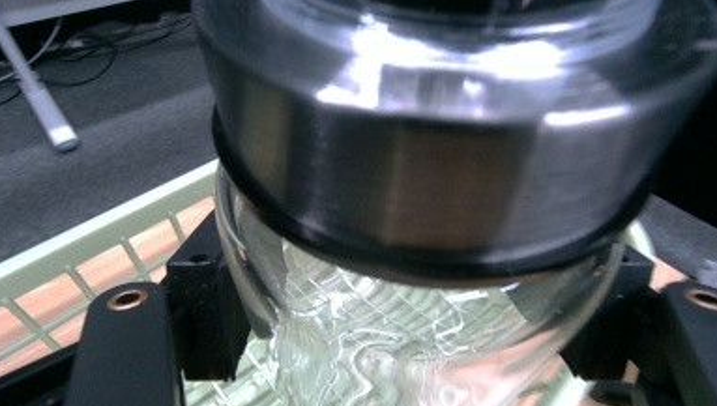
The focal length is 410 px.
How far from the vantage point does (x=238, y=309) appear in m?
0.083

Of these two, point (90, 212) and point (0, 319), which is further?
point (90, 212)

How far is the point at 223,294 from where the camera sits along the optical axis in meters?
0.077

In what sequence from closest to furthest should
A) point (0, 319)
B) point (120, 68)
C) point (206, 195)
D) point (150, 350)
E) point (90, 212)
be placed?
point (150, 350) → point (206, 195) → point (0, 319) → point (90, 212) → point (120, 68)

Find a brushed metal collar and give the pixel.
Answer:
(399, 158)

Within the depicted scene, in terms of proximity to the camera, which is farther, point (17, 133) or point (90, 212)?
point (17, 133)

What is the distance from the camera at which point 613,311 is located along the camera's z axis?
0.077 m

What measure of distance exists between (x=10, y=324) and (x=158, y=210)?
0.208 m

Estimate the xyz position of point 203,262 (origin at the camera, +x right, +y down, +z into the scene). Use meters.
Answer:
(-0.029, 0.011, 0.074)

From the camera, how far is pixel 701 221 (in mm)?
1124

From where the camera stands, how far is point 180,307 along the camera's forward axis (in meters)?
0.075

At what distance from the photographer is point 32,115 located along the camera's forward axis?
139.1 cm

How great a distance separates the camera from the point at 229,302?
79 mm

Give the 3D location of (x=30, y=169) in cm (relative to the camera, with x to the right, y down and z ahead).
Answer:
(-103.3, -10.6, 123.8)

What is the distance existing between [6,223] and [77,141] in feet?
1.087

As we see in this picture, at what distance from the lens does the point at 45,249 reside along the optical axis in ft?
0.683

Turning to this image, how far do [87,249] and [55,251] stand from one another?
1.5cm

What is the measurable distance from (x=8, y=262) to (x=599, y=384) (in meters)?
0.398
